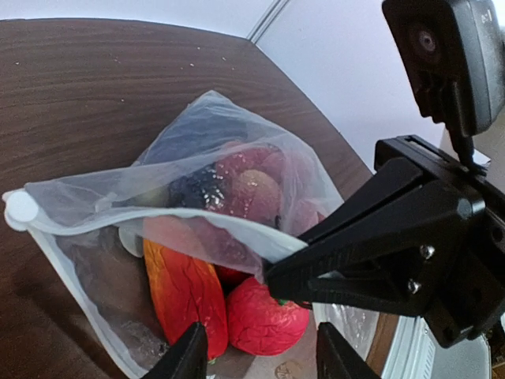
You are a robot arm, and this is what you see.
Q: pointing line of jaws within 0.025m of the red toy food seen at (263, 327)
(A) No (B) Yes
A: A
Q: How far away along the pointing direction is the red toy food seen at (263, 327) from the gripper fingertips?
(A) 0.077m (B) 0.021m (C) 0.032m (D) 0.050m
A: D
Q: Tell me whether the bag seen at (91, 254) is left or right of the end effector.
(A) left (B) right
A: A
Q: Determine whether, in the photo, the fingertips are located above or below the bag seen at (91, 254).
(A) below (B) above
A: A
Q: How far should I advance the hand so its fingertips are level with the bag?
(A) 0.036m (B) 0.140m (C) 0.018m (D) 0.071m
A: D
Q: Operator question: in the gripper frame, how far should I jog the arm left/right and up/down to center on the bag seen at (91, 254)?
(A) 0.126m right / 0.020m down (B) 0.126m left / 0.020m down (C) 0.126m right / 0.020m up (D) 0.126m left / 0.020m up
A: B
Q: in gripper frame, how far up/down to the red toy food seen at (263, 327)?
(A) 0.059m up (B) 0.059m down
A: B
